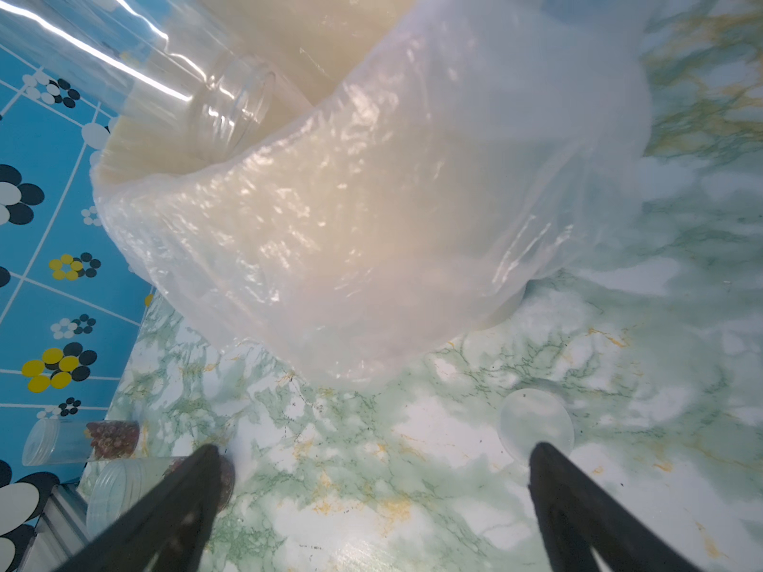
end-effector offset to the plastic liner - 0.3 inches to the left; 2.0 inches up; 1.2 inches forward.
